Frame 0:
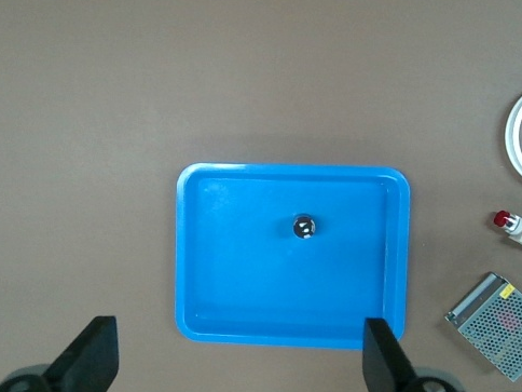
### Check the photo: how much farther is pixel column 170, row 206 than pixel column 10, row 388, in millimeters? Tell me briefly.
Just about 536 millimetres.

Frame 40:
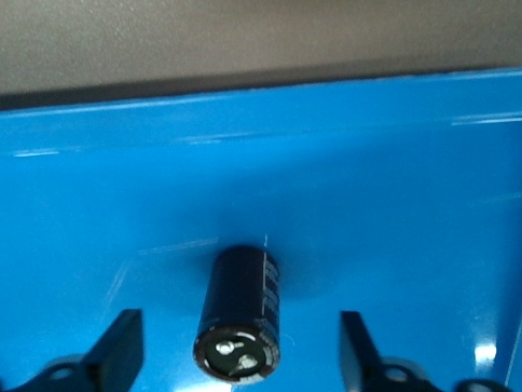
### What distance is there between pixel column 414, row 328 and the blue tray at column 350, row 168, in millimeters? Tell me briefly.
About 91 millimetres.

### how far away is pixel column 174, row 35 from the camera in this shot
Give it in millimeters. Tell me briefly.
Approximately 141 millimetres.

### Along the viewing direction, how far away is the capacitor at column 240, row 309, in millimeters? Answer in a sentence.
It's 147 millimetres away.

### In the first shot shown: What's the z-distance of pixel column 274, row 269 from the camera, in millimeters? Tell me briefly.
About 636 millimetres from the camera.

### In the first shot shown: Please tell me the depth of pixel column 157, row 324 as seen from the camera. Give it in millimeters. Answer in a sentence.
It's 656 millimetres away.

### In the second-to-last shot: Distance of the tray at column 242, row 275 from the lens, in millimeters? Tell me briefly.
About 640 millimetres.

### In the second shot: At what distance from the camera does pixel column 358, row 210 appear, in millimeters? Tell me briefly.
169 millimetres.

